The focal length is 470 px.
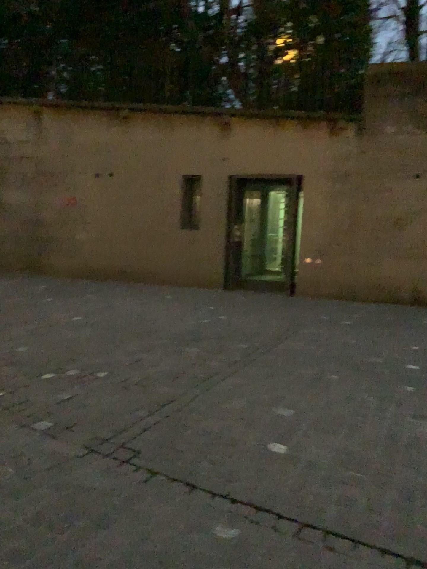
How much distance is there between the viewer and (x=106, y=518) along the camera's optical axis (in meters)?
1.93

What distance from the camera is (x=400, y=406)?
3.21 metres

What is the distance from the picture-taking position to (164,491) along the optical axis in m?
2.16

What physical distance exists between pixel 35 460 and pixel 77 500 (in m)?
0.45

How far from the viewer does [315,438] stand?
273cm

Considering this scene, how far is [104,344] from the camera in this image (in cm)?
447

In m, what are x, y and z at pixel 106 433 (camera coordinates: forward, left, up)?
(2.70, 0.60, -0.88)

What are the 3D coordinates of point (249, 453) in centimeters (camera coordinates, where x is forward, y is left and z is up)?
(254, -20, -94)

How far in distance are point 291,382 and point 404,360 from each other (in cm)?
125

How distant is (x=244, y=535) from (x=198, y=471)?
512 millimetres

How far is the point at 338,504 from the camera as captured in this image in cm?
212

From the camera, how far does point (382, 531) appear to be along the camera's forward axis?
1.96 meters

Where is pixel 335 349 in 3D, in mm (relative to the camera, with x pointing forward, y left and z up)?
(4434, -1151, -661)

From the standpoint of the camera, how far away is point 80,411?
2.97 meters

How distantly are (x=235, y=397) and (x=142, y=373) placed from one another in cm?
84

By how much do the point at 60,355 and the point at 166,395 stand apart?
128 centimetres

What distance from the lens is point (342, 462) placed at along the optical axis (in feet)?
8.11
